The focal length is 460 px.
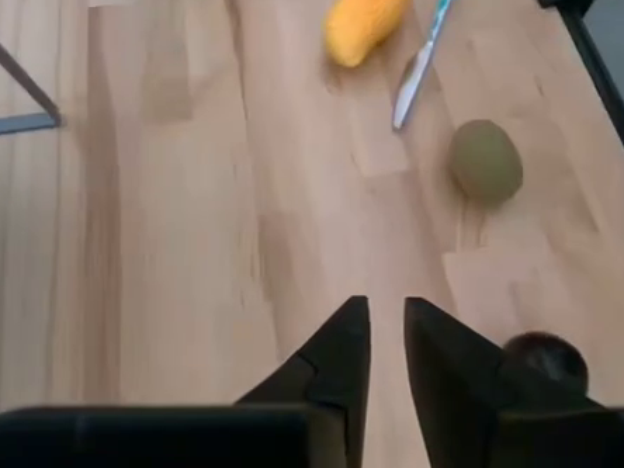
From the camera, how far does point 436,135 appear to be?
0.41 metres

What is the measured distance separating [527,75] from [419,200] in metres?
0.18

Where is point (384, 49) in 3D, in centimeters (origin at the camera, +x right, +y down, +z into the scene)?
(7.2, -18.0, 44.4)

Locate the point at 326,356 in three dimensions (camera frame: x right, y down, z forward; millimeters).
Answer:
(3, 20, 74)

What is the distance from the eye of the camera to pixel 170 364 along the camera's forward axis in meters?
0.34

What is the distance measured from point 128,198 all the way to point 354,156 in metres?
0.19

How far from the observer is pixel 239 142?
1.338ft

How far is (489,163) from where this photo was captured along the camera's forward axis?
1.131 ft

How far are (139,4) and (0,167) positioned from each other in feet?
0.69

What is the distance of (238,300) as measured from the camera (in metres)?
0.35

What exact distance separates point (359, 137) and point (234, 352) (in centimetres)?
21.2

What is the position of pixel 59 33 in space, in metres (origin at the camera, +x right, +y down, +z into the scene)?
(-0.245, -0.196, 0.464)

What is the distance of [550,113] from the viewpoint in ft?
1.35

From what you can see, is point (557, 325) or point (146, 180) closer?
point (557, 325)

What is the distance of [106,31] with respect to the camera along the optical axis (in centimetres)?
46.3

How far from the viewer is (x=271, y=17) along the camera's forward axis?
0.47 metres

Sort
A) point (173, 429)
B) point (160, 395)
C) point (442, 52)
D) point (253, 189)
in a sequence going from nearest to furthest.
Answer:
point (173, 429) → point (160, 395) → point (253, 189) → point (442, 52)

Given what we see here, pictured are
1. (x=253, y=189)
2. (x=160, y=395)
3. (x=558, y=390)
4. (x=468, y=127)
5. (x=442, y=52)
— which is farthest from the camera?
(x=442, y=52)

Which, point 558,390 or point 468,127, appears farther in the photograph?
point 468,127

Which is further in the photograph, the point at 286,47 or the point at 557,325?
the point at 286,47

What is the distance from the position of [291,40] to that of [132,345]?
31.5 centimetres

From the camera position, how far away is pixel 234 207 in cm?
38.4

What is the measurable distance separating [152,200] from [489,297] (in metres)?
0.29
